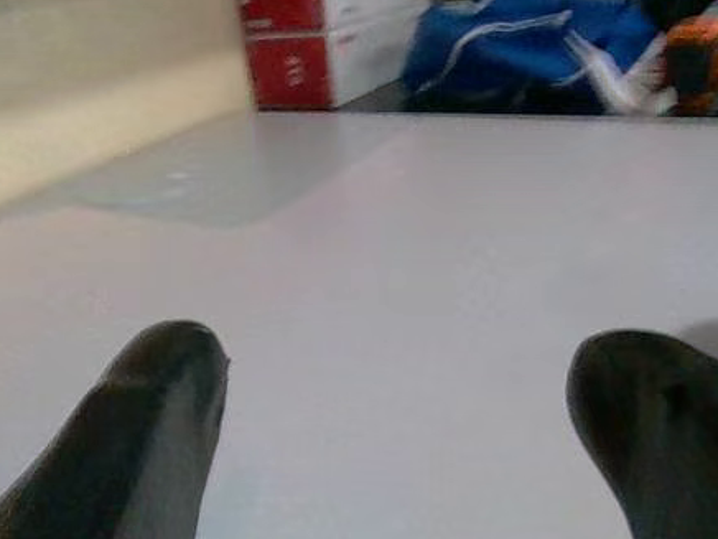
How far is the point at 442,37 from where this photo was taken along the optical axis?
85.0 centimetres

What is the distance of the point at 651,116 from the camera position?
0.734 meters

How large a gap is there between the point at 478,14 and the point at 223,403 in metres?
0.815

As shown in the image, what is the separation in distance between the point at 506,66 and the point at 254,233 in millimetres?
438

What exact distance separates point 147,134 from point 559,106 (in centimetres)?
50.5

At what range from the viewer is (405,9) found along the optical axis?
103.4cm

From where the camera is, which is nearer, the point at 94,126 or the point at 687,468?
the point at 687,468

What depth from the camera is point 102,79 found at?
0.803 m

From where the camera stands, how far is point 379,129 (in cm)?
77.7

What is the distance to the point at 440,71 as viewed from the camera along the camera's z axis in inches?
34.47

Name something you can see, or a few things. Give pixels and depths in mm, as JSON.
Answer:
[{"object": "blue bag", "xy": [526, 38], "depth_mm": 794}]

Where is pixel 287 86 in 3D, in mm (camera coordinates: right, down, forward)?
(-100, -253, 945)

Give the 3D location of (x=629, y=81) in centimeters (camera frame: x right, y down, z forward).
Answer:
(30.4, -21.0, 77.0)

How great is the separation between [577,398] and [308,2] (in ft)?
2.833

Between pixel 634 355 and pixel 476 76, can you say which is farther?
pixel 476 76

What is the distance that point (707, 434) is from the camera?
0.072 metres

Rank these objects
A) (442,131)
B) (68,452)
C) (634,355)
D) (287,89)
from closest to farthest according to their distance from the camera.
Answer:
(68,452) → (634,355) → (442,131) → (287,89)

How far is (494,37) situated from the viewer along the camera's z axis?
0.803 m
